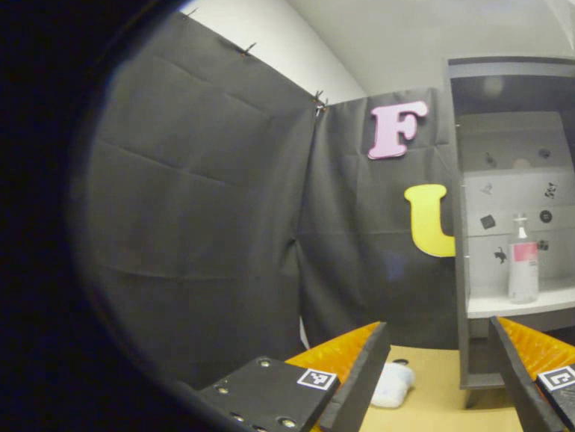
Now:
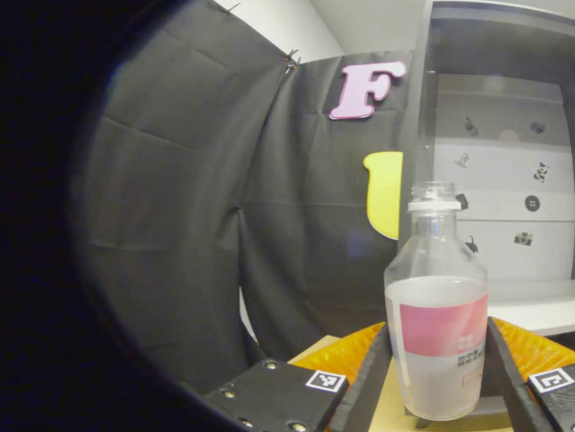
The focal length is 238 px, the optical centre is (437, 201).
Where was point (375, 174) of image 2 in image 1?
[416, 204]
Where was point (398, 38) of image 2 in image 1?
[413, 75]
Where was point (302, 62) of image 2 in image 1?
[329, 103]
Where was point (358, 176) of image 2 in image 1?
[401, 207]
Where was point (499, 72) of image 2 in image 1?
[508, 108]
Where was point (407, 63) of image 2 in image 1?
[428, 103]
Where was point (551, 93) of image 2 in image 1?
[552, 121]
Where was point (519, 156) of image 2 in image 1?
[532, 179]
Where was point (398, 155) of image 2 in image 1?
[434, 186]
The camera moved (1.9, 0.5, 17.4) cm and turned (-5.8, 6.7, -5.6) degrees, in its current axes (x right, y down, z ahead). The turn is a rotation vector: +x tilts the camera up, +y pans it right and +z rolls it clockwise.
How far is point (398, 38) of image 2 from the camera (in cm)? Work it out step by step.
In image 1: (413, 75)
Lens distortion: too large to triangulate
Depth by eye ≈ 219.3 cm
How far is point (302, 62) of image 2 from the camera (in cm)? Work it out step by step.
In image 1: (329, 103)
Lens distortion: too large to triangulate
Depth by eye ≈ 104.4 cm
